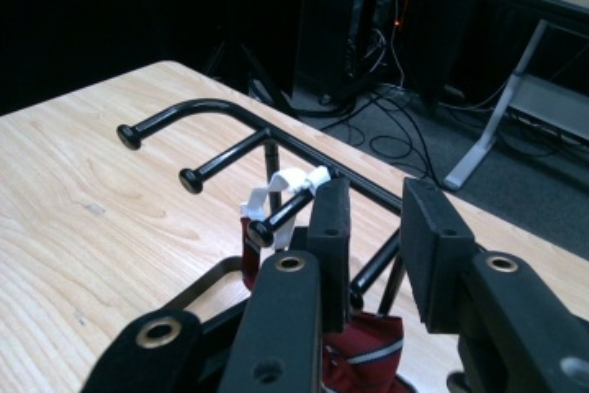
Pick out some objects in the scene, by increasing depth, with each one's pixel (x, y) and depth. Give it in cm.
1. white strap: [293, 180], 16.4 cm
2. dark red fabric bag: [364, 357], 21.4 cm

